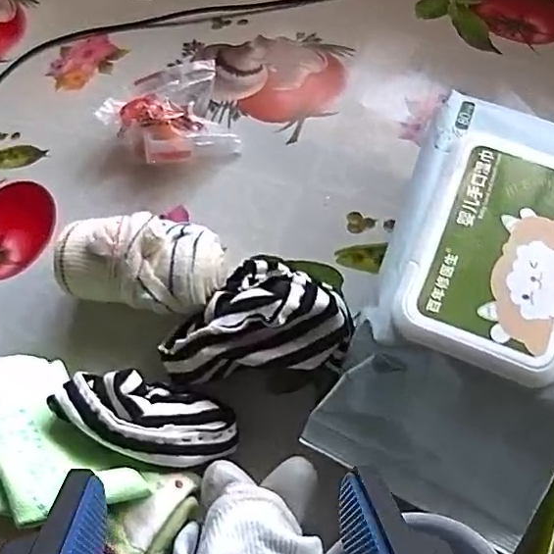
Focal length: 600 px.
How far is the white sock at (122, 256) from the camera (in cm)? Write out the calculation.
True span ≈ 8.3 cm
Opposite edges: (55, 246), (228, 274)
Span in the image = √((228 - 55)² + (274 - 246)²) = 175 px
Depth = focal length × true span / span in the image = 600 × 8.3 / 175 = 28.5 cm
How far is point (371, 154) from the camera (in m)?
0.300
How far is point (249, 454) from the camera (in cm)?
25.9
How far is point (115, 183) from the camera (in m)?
0.334
